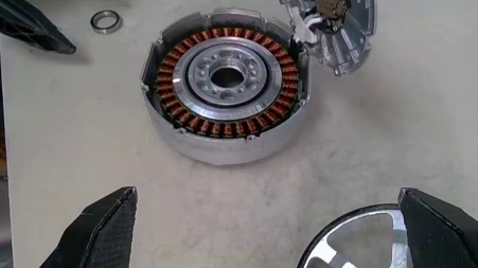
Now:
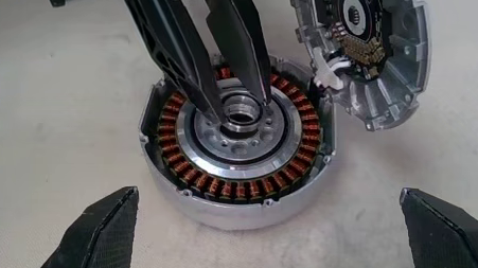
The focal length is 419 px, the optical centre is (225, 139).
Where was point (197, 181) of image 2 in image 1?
[191, 122]
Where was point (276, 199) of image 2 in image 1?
[257, 135]
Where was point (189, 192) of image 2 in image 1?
[183, 130]
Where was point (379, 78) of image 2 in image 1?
[343, 28]
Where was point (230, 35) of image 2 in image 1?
moved
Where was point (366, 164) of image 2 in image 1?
[340, 111]
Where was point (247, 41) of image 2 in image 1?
moved
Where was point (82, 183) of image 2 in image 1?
[91, 130]
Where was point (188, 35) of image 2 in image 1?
moved
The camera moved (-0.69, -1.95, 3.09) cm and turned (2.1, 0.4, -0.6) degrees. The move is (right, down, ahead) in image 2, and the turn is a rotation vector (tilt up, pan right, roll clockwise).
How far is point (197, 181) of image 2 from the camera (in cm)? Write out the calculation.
Match in image 1: (191, 122)
Lens distortion: small
With the camera's turn undone = (191, 122) rotated by (-2.1, -0.4, 0.6) degrees = (188, 137)
Disparity in y = 137 - 181 = -44 px
Pixels from centre = 137 - 139 = -2 px
Depth = (focal length · move down - pixels from centre · move ahead) / disparity = (419 · (-1.95) - (-2) · 3.09) / (-44) = (-817.05 - (-6.18)) / (-44) = -810.87 / (-44) = 18.4 cm
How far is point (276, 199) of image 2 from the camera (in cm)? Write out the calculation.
Match in image 1: (257, 135)
Lens distortion: small
With the camera's turn undone = (257, 135) rotated by (-2.1, -0.4, 0.6) degrees = (254, 151)
Disparity in y = 151 - 199 = -48 px
Pixels from centre = 151 - 139 = 12 px
Depth = (focal length · move down - pixels from centre · move ahead) / disparity = (419 · (-1.95) - 12 · 3.09) / (-48) = (-817.05 - 37.08) / (-48) = -854.13 / (-48) = 17.8 cm
